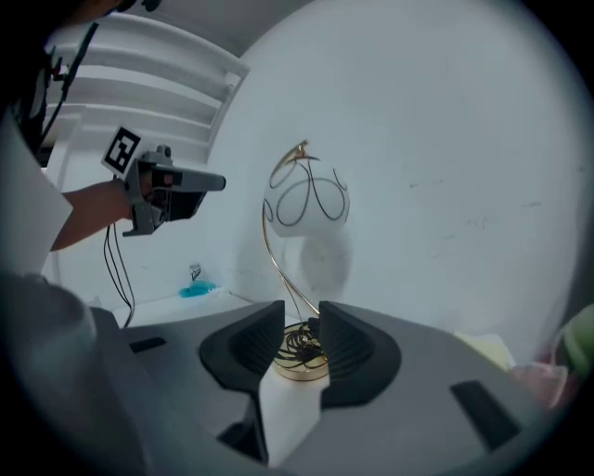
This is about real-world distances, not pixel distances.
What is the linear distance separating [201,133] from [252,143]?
70.5 cm

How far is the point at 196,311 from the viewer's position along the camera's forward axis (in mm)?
428

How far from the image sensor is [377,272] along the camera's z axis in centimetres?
26.2

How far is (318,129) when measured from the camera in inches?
12.39

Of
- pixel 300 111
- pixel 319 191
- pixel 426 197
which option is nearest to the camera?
pixel 319 191

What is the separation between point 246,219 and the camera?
1.670 ft

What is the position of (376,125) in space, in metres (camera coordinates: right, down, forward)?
(0.166, -0.238, 0.235)

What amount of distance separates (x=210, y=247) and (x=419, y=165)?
3.107 ft

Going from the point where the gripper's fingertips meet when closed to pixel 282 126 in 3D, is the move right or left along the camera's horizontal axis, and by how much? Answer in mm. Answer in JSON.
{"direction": "left", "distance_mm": 48}

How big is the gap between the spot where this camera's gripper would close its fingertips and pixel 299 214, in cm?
10.0

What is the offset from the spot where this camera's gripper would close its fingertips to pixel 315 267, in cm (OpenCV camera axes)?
(4.6, 2.7, 24.2)

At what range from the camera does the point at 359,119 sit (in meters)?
0.25

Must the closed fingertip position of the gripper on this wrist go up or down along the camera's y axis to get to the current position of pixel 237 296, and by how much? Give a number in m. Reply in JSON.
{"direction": "down", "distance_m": 0.229}

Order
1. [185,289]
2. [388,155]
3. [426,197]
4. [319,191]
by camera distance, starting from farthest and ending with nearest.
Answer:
[185,289] → [388,155] → [426,197] → [319,191]

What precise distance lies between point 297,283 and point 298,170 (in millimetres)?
306

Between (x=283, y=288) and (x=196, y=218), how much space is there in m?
0.71

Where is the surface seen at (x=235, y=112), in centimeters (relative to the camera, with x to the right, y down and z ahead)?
(-34.2, -65.9, 56.2)

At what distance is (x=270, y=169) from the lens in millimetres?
422

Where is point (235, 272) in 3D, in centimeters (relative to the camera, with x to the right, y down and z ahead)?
(-28.7, 16.6, 58.3)

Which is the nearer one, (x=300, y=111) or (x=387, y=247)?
(x=387, y=247)

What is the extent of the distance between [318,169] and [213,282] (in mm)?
862

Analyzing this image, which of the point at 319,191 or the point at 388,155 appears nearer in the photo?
the point at 319,191

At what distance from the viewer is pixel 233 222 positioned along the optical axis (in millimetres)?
565

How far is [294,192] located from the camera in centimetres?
16.3

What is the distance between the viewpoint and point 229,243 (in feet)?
1.94

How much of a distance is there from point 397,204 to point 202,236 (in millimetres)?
942
